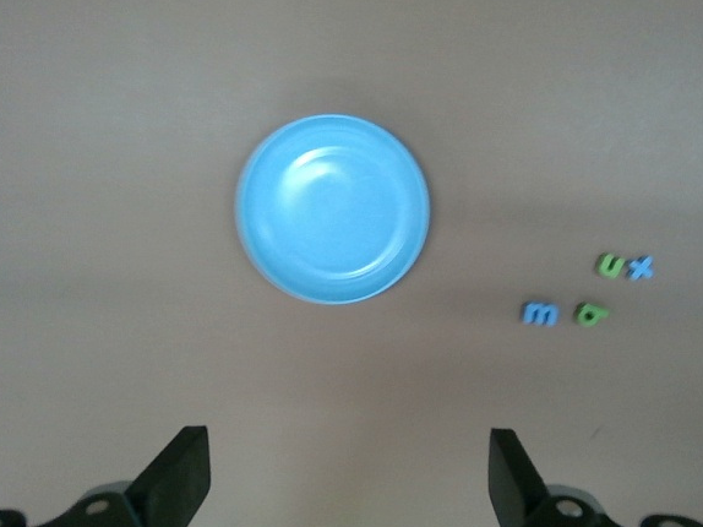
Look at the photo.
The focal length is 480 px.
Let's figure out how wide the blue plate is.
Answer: The blue plate is roughly 202 mm across.
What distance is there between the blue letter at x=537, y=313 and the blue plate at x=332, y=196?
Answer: The direct distance between the blue letter at x=537, y=313 and the blue plate at x=332, y=196 works out to 270 mm.
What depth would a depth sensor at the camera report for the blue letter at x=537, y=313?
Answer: The camera is separated from the blue letter at x=537, y=313 by 552 mm.
